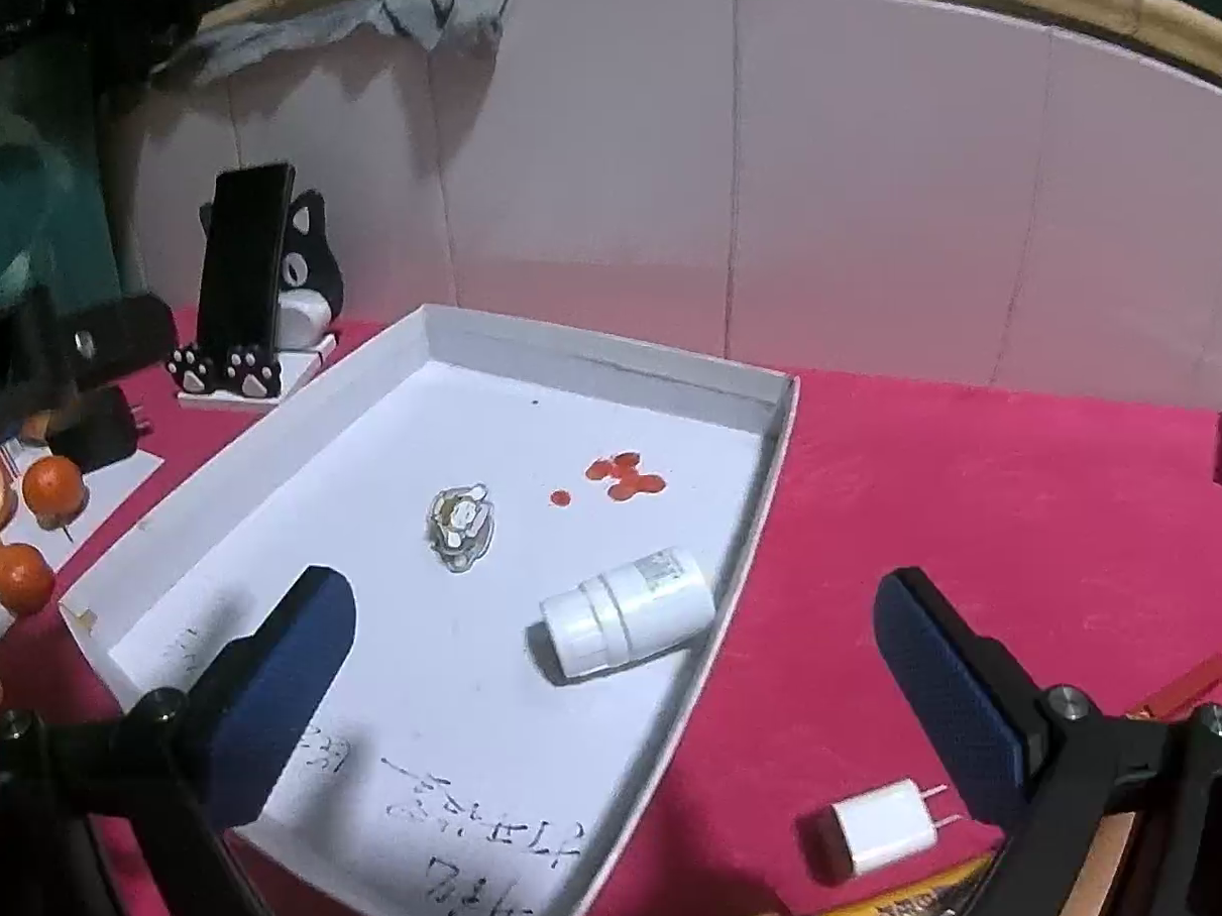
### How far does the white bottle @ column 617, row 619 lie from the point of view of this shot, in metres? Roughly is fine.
Estimated at 0.21 m.

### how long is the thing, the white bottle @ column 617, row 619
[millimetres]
around 60 mm

